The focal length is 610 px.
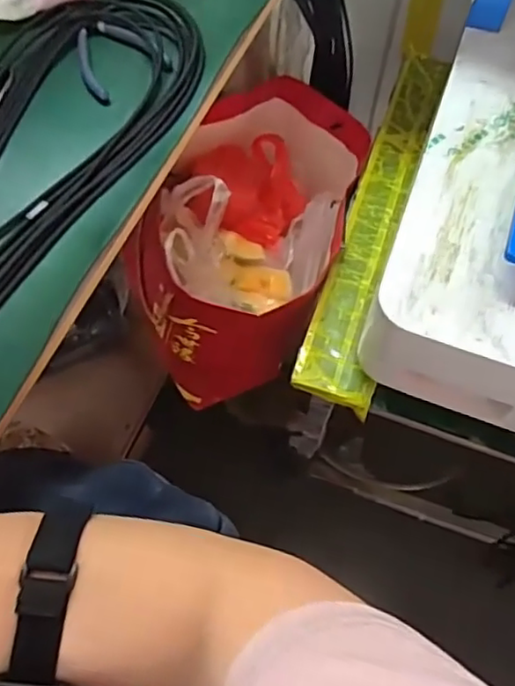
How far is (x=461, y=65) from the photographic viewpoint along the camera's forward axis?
60.4cm

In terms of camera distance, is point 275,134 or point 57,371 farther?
point 57,371

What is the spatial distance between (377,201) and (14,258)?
1.388 feet

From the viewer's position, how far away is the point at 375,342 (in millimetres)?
588

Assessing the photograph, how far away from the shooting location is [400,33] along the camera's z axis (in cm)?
90.5

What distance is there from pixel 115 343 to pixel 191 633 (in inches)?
22.83

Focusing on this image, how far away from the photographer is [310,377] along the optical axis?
1.998 feet

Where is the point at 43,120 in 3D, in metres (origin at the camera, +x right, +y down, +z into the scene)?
(-0.181, -0.189, 0.502)

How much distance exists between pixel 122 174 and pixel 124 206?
0.025 meters

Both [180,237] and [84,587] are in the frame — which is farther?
[180,237]

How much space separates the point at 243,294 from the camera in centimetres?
67.2

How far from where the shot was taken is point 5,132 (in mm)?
492

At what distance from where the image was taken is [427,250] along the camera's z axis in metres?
0.512

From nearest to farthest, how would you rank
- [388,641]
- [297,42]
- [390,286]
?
1. [388,641]
2. [390,286]
3. [297,42]

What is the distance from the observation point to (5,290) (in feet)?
1.439

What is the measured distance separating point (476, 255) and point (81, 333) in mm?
540

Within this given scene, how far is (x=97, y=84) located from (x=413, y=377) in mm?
388

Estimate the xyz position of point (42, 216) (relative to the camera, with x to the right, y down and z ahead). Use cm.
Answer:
(-16.3, -9.6, 45.6)

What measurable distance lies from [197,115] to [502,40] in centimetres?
34.7

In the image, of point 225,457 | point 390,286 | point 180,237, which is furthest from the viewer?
point 225,457

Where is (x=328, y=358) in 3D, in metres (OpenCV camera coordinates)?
(0.070, 0.014, 0.611)

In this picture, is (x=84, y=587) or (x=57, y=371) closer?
(x=84, y=587)

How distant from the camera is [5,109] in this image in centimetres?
49.9
